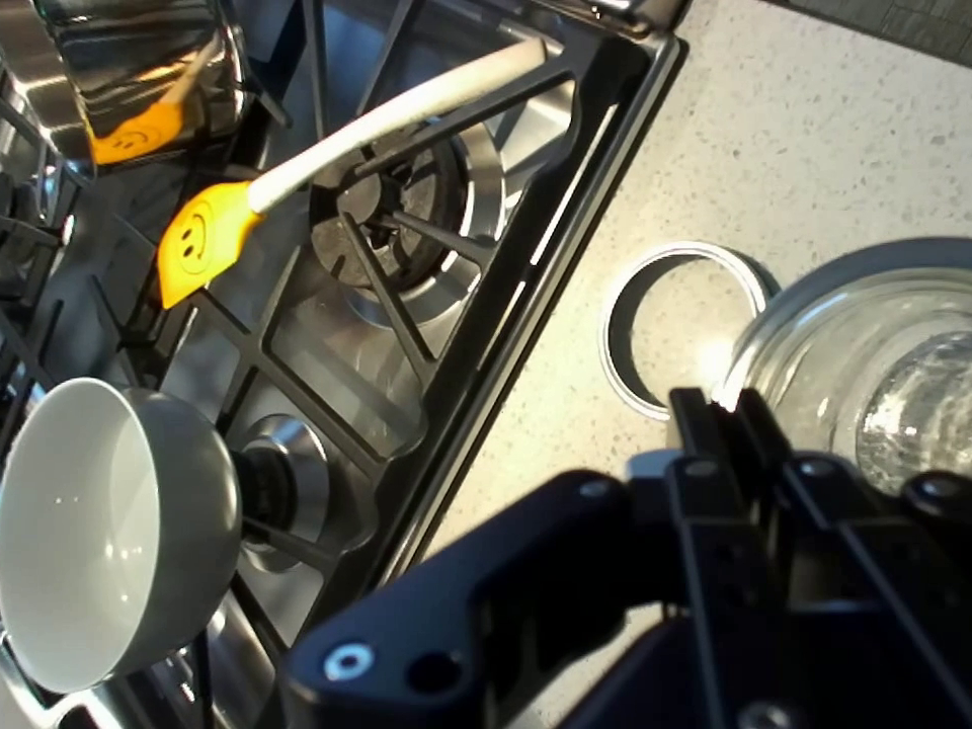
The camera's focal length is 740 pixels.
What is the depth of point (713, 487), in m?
0.12
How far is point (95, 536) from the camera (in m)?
0.49
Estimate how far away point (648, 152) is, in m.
0.38
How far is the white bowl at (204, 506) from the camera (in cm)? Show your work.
Actual size ≈ 16.1 cm
Edge pixels: (99, 684), (136, 389)
Size in the image = √((136 - 99)² + (684 - 389)²) = 297 px
Distance = focal length × actual size / size in the image = 740 × 16.1 / 297 = 40.1 cm
